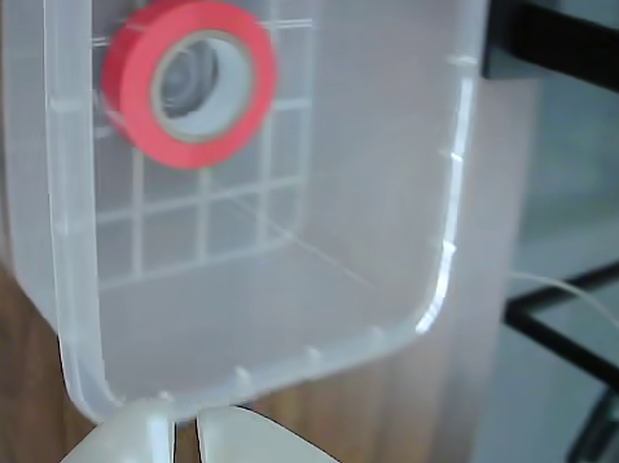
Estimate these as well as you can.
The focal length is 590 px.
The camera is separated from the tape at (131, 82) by 202 mm.
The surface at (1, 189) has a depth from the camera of 213 mm.
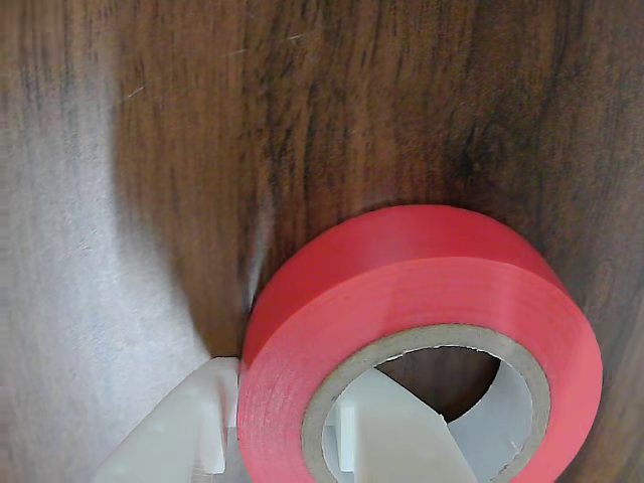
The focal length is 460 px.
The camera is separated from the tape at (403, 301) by 73 mm.
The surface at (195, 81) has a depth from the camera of 70 mm.
